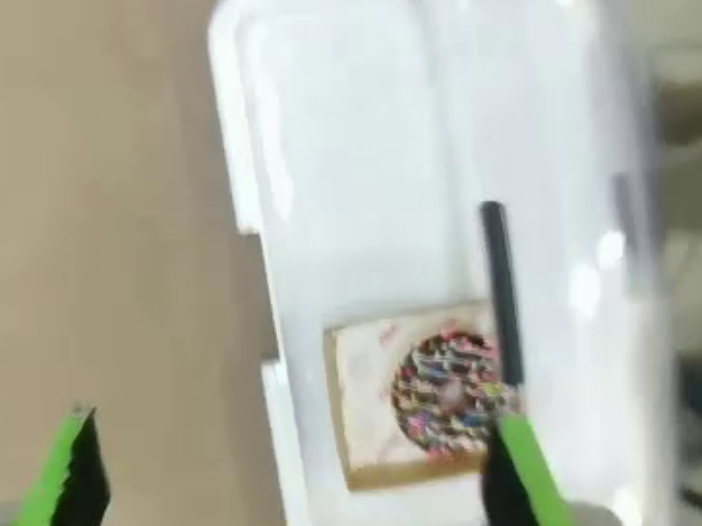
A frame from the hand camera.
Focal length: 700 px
Find the depth of the spot at pixel (217, 434). In mm, please. Number only.
Answer:
537
Find the depth of the spot at pixel (76, 256). In mm, please. Number only.
Answer:
520
Find the depth of the spot at pixel (49, 99). In mm, please. Number only.
Answer:
509
Find the depth of the spot at pixel (294, 244). In mm, please. Number only.
Answer:
524
Find the depth of the spot at pixel (223, 372). In mm, please. Number only.
Answer:
534
Find the depth of the spot at pixel (523, 470). In mm, please. Number only.
Answer:
121
Distance of the spot at pixel (308, 12) from the lens? In mm, please. Number only.
Answer:
505
